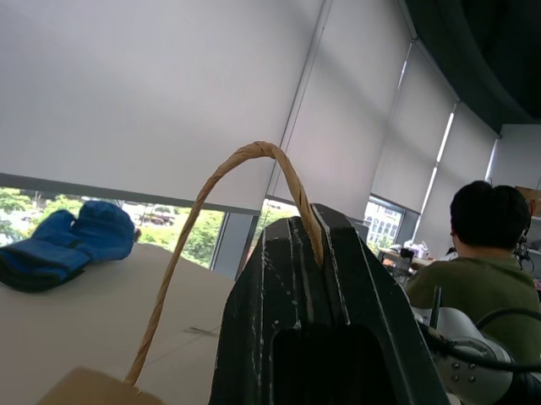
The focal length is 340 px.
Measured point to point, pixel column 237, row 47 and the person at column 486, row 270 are 108.0 cm apart.
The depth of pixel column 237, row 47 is 123.3 cm.
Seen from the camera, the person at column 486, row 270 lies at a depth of 84.8 cm.
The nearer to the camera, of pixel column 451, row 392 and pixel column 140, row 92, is pixel column 451, row 392.
